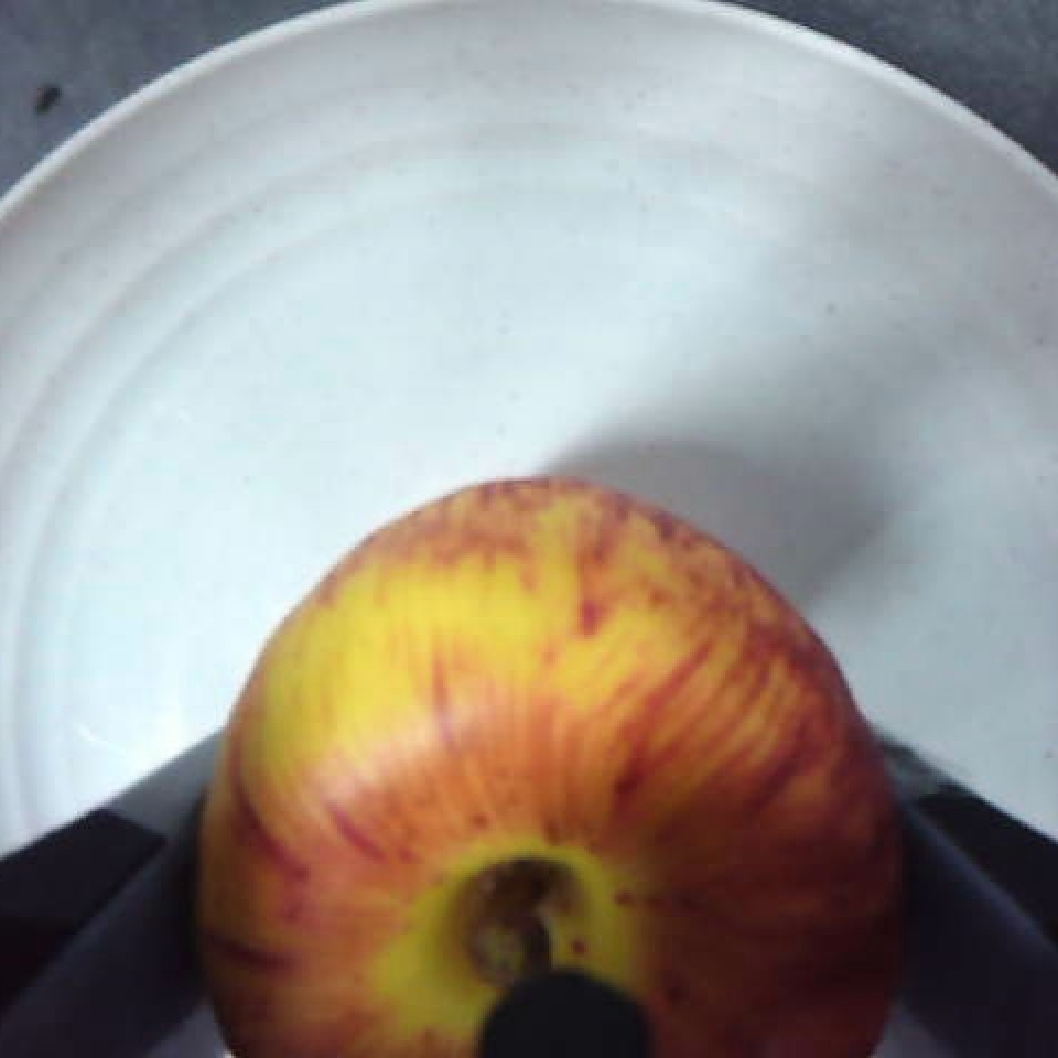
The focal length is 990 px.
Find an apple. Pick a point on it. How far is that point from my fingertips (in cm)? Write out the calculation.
Where the fingertips would meet: pixel (548, 717), depth ≈ 13.4 cm
Apple: pixel (543, 737), depth ≈ 7.8 cm
Forward = object depth - fingertip depth = 7.8 - 13.4 = -5.6 cm
Right of the fingertips ≈ 0.0 cm
Down from the fingertips ≈ -0.9 cm
Straight-line distance = √(forward² + right² + down²) = √((-5.6)² + 0.0² + (-0.9)²) = 5.7 cm
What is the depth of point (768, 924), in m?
0.081
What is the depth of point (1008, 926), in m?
0.082
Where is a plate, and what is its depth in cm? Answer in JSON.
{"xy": [675, 252], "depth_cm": 14.2}
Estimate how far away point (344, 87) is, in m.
0.131
